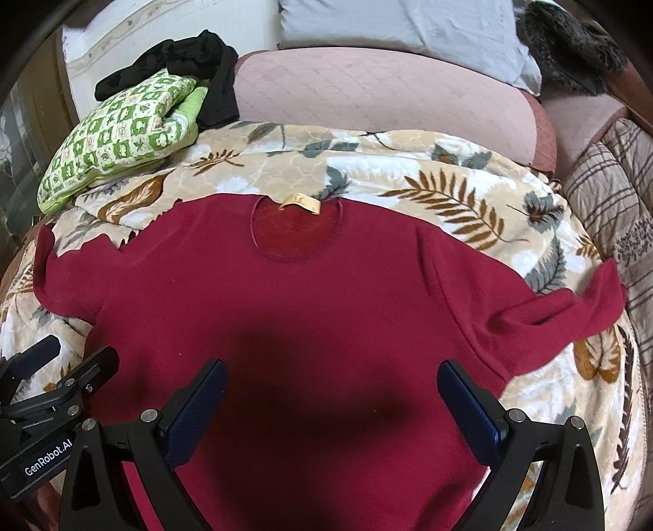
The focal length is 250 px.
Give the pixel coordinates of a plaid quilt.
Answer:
[612,196]

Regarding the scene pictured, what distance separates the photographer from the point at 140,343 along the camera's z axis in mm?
174

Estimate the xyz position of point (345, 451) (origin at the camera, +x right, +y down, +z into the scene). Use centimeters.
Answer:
(1.1, 10.3, 13.7)

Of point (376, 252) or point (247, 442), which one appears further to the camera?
point (376, 252)

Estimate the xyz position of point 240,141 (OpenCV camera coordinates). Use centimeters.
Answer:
(-16.7, -28.1, 39.6)

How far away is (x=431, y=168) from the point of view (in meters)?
0.30

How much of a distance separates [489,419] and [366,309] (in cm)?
13.9

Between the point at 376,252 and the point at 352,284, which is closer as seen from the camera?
the point at 352,284

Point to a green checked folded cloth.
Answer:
(118,135)

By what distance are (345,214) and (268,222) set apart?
0.275 feet

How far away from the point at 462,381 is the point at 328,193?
0.888 feet

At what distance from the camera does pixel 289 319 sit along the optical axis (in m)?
0.19

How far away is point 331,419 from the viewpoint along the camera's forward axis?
5.87 inches

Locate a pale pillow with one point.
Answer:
(408, 24)

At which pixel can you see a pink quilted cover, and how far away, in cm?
(388, 94), 33.6 cm

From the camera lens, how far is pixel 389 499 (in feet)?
0.38

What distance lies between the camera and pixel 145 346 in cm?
17.4

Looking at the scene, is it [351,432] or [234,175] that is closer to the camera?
[351,432]

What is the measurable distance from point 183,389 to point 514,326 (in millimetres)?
213

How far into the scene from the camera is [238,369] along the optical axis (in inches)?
6.69

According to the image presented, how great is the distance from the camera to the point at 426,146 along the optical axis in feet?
1.17
